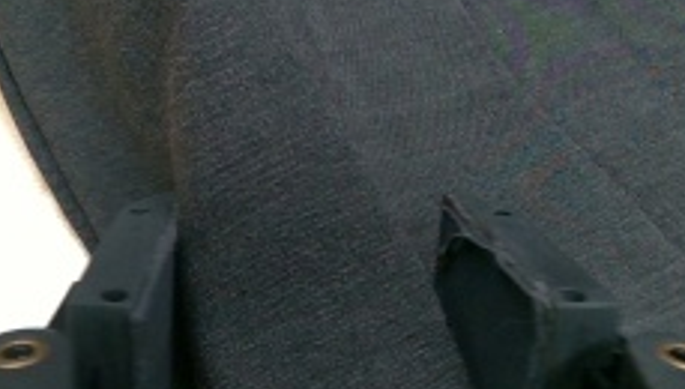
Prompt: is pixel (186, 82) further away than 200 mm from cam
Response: Nope.

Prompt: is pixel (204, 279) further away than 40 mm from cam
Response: Yep.

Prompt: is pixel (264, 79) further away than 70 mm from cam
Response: Yep.

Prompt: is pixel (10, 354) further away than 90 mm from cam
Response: Nope.

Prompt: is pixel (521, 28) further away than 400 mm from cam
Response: Nope.

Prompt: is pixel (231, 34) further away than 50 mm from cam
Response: Yep.

